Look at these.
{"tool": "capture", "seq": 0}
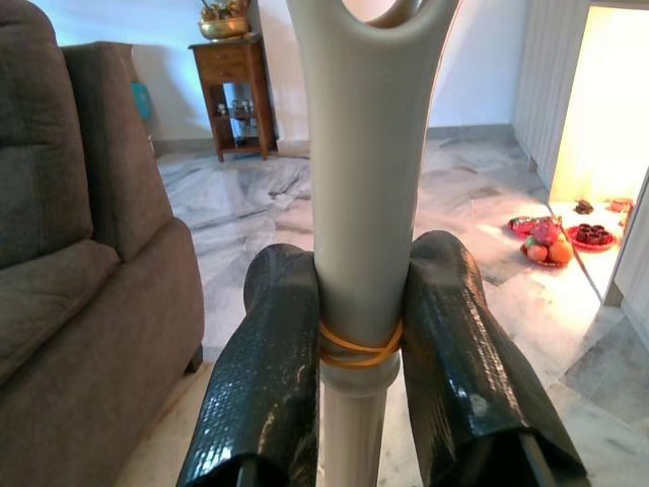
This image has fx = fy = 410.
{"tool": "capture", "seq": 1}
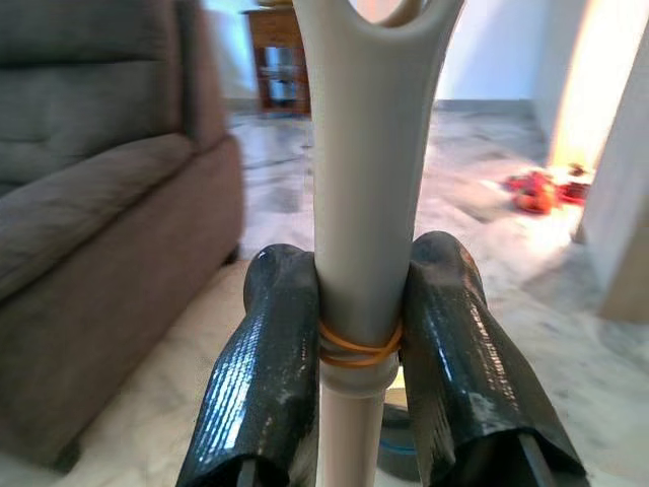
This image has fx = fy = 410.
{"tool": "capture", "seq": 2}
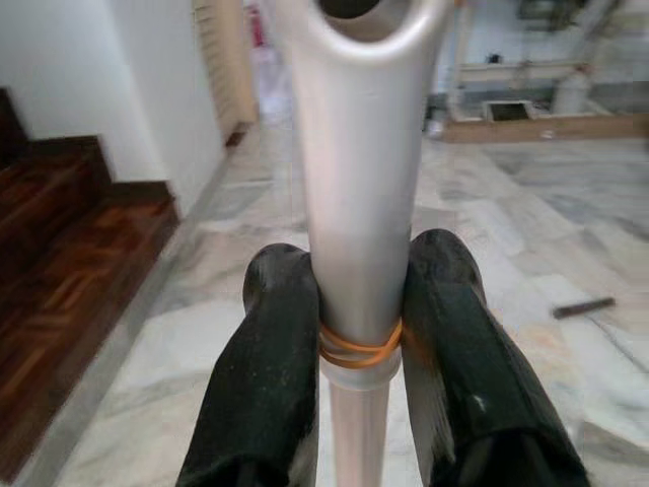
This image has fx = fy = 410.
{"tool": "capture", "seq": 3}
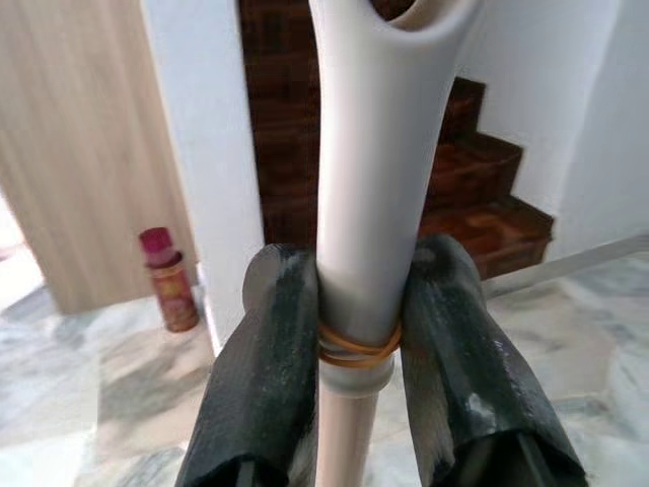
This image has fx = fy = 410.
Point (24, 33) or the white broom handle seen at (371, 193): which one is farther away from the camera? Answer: point (24, 33)
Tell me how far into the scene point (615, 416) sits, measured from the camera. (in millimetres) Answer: about 949mm
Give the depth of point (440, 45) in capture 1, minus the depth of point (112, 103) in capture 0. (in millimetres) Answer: -764mm
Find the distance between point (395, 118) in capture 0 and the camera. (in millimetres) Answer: about 66mm
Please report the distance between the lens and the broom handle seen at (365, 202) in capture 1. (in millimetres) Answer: about 73mm
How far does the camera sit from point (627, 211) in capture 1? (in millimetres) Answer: about 1059mm
